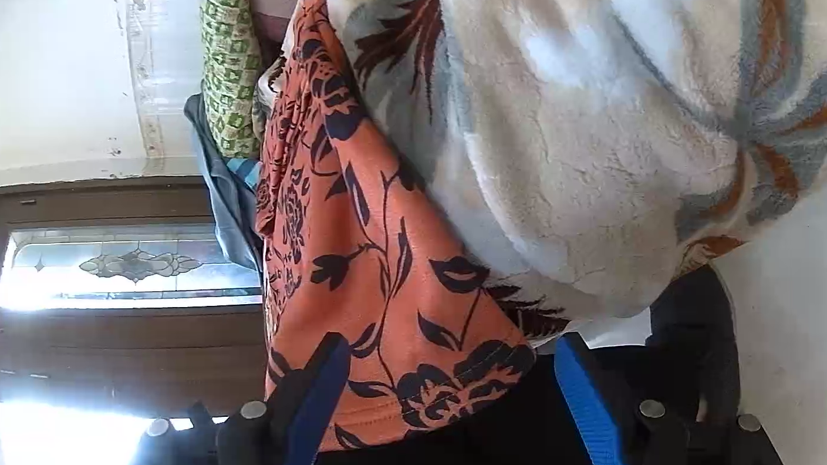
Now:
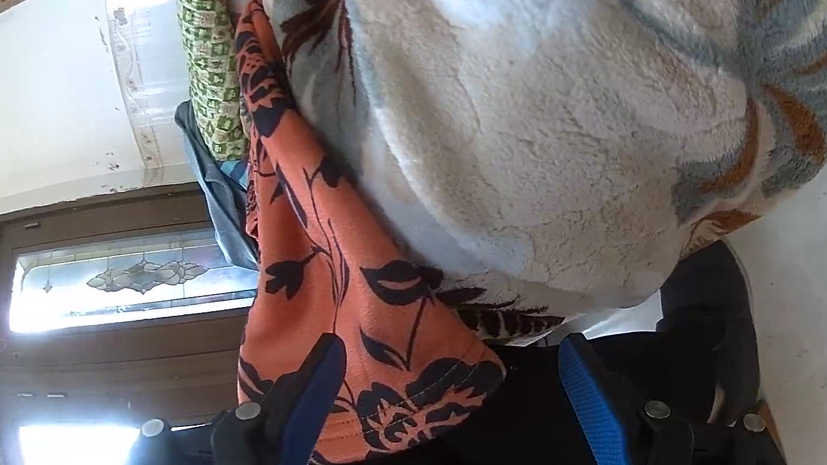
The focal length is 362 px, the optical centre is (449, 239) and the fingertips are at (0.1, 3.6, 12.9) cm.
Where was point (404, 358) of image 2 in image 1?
[458, 339]
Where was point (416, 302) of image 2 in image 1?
[473, 291]
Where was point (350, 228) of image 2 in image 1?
[421, 226]
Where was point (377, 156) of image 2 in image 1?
[450, 169]
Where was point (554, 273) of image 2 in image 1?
[579, 276]
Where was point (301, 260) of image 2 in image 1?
[348, 255]
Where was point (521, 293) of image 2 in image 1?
[547, 294]
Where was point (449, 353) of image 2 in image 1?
[495, 336]
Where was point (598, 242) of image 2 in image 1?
[617, 253]
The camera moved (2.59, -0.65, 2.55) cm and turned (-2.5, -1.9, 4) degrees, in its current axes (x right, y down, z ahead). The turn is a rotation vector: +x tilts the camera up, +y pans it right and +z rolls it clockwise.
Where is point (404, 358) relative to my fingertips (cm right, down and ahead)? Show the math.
Match in image 1: (458, 339)
Lens distortion: small
Without the rotation = (458, 339) rotated by (2.5, 1.9, -4) degrees = (476, 321)
Disparity in x = 476 − 404 = 72 px
Pixels from centre = 476 − 449 = 27 px
Depth = (focal length × move right − pixels from centre × move ahead) / disparity = (362 × 2.59 − 27 × 2.55) / 72 = (937.58 − 68.85) / 72 = 868.73 / 72 = 12.1 cm
Right of the camera ≈ -1.6 cm
Down from the camera ≈ 4.1 cm
Offset = (right, down, depth) − fingertips = (-1.6, 4.1, 12.1) − (0.1, 3.6, 12.9) = (-1.7, 0.5, -0.8) cm
Between the fingers? yes
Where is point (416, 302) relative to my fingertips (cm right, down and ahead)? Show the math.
Match in image 1: (473, 291)
Lens distortion: small
Without the rotation = (473, 291) rotated by (2.5, 1.9, -4) degrees = (488, 273)
Disparity in x = 488 − 416 = 72 px
Pixels from centre = 488 − 449 = 39 px
Depth = (focal length × move right − pixels from centre × move ahead) / disparity = (362 × 2.59 − 39 × 2.55) / 72 = (937.58 − 99.45) / 72 = 838.13 / 72 = 11.6 cm
Right of the camera = (x − centre x) × depth / focal length = (416 − 449) × 11.6 / 362 = -1.1 cm
Down from the camera = (y − centre y) × depth / focal length = (302 − 239) × 11.6 / 362 = 2.0 cm
Offset = (right, down, depth) − fingertips = (-1.1, 2.0, 11.6) − (0.1, 3.6, 12.9) = (-1.2, -1.6, -1.3) cm
Between the fingers? no
